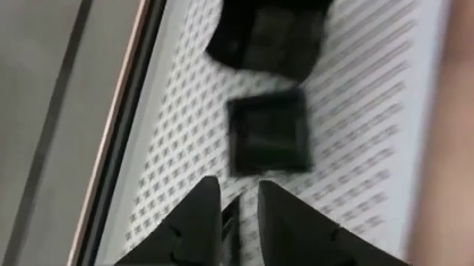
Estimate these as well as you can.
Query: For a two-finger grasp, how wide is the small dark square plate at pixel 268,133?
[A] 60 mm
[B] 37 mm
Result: [A]
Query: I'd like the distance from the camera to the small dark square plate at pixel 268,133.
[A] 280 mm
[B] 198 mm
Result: [A]
